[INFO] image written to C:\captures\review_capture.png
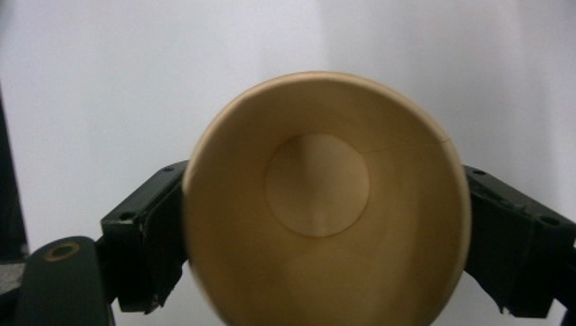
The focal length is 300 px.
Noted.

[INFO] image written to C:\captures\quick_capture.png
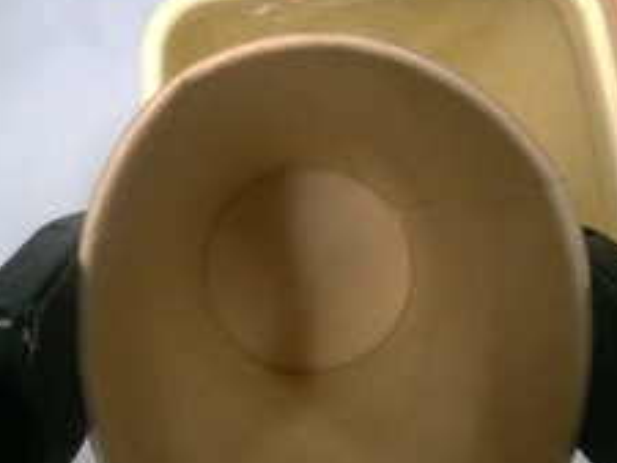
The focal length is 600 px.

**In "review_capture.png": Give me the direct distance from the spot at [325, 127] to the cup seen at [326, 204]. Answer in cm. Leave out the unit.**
4.8

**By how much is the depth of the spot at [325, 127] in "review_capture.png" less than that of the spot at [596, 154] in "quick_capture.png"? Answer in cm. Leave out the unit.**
9.4

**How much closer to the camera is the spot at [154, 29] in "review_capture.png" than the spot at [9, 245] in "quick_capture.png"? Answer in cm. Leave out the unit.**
16.0

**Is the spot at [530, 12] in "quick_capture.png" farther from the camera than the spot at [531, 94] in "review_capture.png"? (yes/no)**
yes

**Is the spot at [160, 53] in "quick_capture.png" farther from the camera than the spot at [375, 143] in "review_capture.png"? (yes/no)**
yes

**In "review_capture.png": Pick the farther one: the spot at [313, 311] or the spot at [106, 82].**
spot at [106, 82]

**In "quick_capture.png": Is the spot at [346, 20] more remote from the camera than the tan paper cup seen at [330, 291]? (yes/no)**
yes

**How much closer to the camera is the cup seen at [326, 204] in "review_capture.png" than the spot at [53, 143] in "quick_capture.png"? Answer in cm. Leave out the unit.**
17.6

